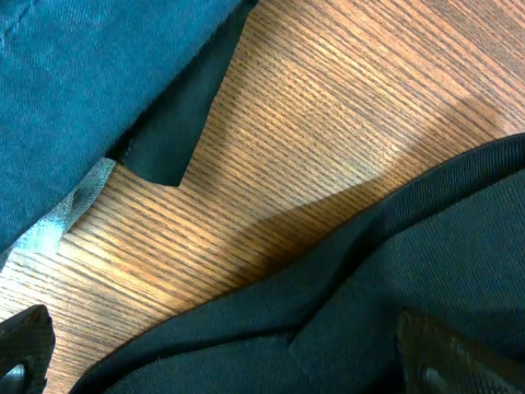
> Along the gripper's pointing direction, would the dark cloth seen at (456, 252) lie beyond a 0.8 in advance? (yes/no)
yes
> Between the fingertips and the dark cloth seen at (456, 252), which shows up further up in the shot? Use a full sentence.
In the shot, the dark cloth seen at (456, 252) appears further up.
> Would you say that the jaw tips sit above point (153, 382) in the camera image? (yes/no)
Yes.
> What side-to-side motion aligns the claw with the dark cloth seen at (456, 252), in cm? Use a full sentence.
The horizontal offset in the image from the tool tip to the dark cloth seen at (456, 252) is 8.5 cm to the right.
